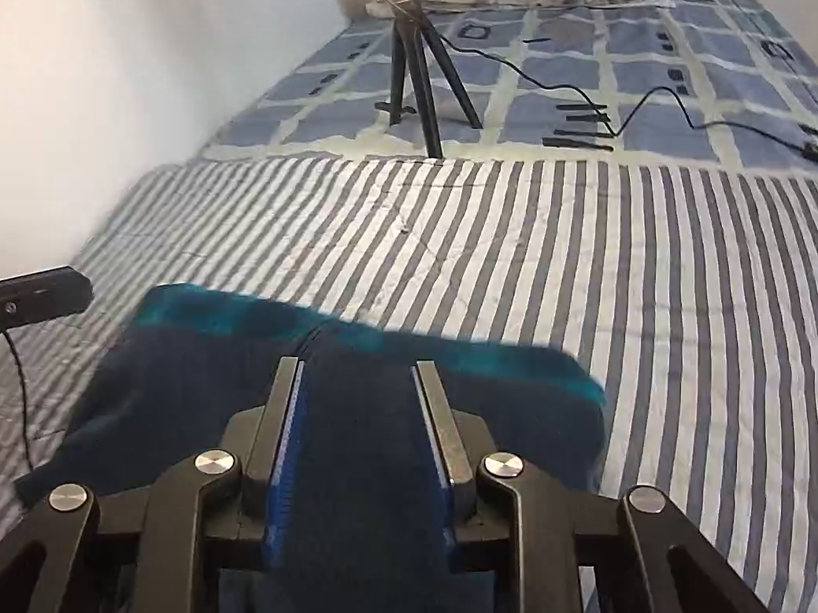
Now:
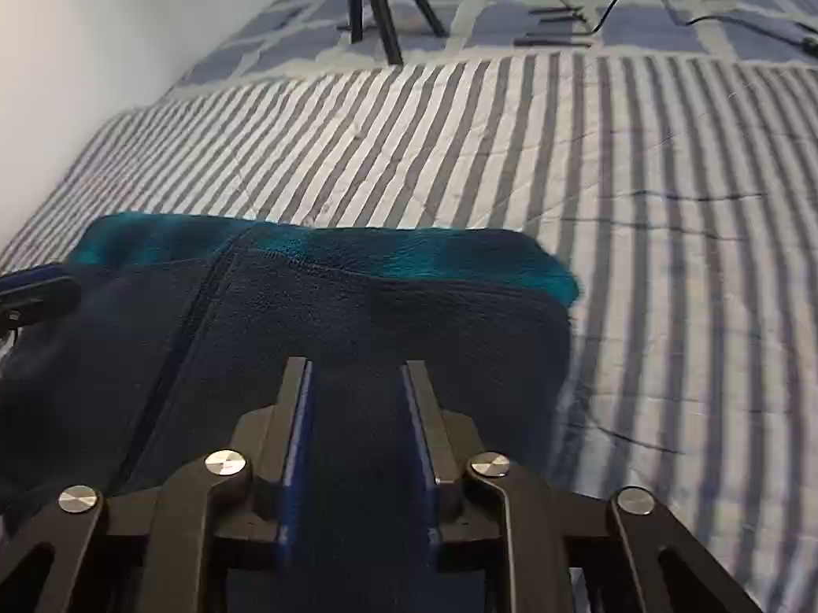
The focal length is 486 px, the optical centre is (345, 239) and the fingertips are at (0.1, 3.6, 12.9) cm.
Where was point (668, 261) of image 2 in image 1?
[667, 368]
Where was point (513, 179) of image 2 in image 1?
[543, 287]
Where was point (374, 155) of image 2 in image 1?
[420, 251]
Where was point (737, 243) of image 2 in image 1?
[726, 351]
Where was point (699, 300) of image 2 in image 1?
[690, 401]
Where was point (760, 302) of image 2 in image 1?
[740, 402]
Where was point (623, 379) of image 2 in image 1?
[624, 466]
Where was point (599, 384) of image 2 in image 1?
[607, 468]
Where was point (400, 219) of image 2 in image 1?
[446, 318]
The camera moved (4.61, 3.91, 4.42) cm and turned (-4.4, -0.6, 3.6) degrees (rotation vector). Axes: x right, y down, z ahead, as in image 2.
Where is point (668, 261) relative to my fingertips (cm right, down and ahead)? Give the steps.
Match in image 1: (667, 368)
Lens distortion: too large to triangulate
Depth ≈ 21.5 cm
Right of the camera ≈ 17.0 cm
Down from the camera ≈ 1.2 cm
Offset = (right, down, depth) − fingertips = (17.0, 1.2, 21.5) − (0.1, 3.6, 12.9) = (16.9, -2.4, 8.6) cm
Between the fingers? no
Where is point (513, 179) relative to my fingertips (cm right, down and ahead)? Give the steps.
Match in image 1: (543, 287)
Lens distortion: too large to triangulate
Depth ≈ 29.7 cm
Right of the camera ≈ 10.8 cm
Down from the camera ≈ -3.8 cm
Offset = (right, down, depth) − fingertips = (10.8, -3.8, 29.7) − (0.1, 3.6, 12.9) = (10.7, -7.4, 16.8) cm
Between the fingers? no
